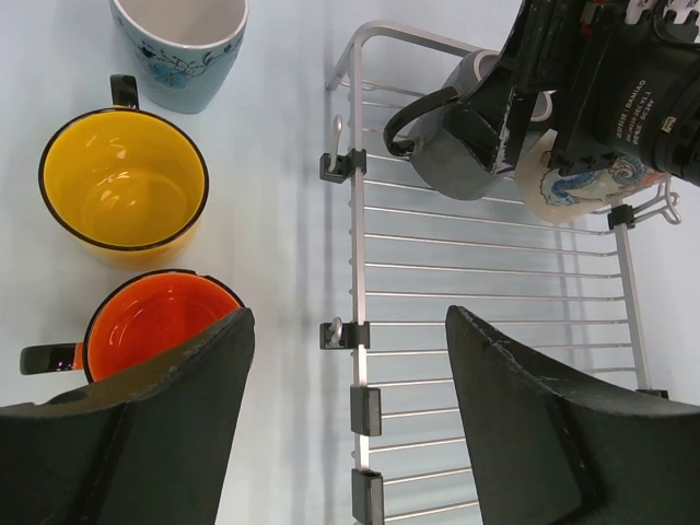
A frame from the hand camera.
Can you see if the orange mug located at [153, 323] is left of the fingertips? yes
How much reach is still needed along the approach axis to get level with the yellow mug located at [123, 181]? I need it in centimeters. ~16.6 centimeters
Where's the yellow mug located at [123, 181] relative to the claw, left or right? left
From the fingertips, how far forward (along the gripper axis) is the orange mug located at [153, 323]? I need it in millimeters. ~81 millimeters
